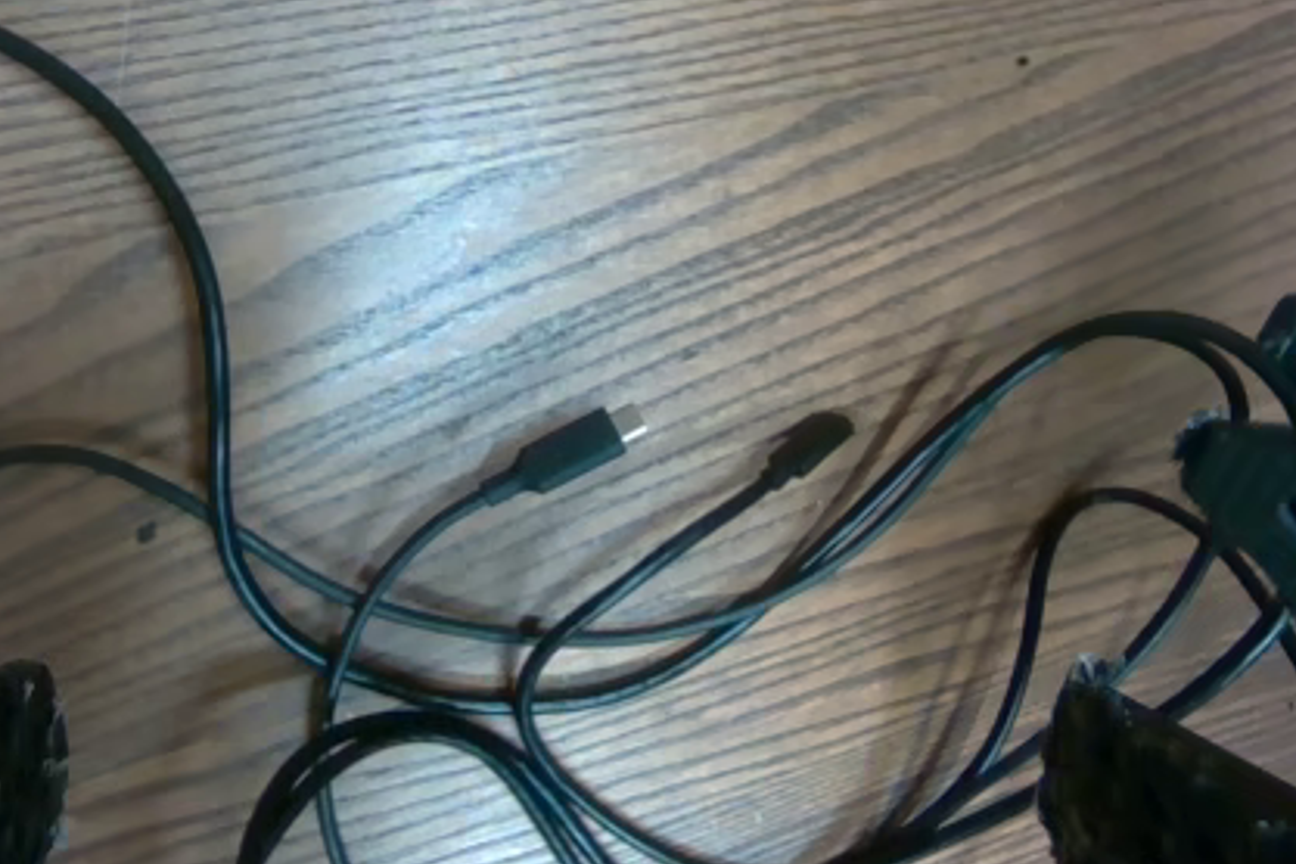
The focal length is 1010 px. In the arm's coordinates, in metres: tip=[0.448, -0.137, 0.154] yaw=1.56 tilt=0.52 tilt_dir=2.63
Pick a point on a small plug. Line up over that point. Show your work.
Small plug: pixel (588, 442)
Spot straight below the gripper: (396, 500)
Offset right in the image ≈ 0.048 m
Offset up in the image ≈ 0.014 m
Image right, in the arm's axes = (cos(yaw), sin(yaw)) = (cos(1.56), sin(1.56)) = (0.011, 1.000)
Image up, in the arm's axes = (-sin(yaw), cos(yaw)) = (-1.000, 0.011)
Move = offset right * image right + offset up * image up = 0.048 * (0.011, 1.000) + 0.014 * (-1.000, 0.011) = (-0.013, 0.048) m
New position = tip + move = (0.448, -0.137) + (-0.013, 0.048) = (0.435, -0.089) m
Length of the move = sqrt((-0.013)^2 + 0.048^2) = 0.050 m
Lined up to begin with (within 0.02 m)? 0.050 >= 0.02, so no
